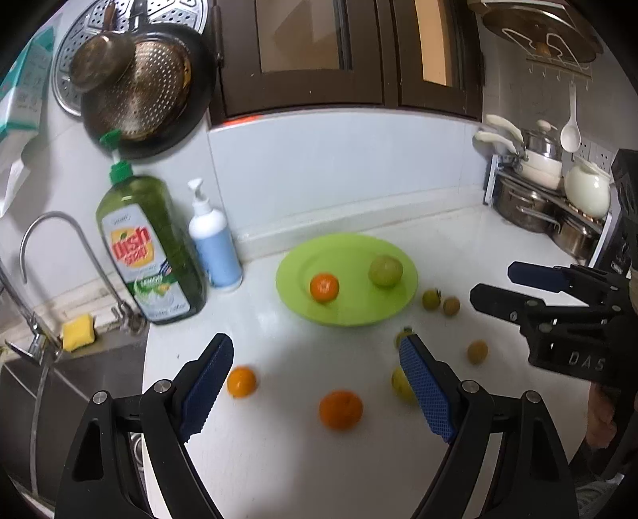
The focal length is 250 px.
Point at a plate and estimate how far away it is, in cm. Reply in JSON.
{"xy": [399, 308], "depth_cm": 31.4}
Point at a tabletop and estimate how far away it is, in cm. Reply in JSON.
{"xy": [279, 459], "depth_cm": 18.7}
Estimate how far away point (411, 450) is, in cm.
18.1
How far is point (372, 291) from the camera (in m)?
0.362
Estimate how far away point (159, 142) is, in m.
0.273
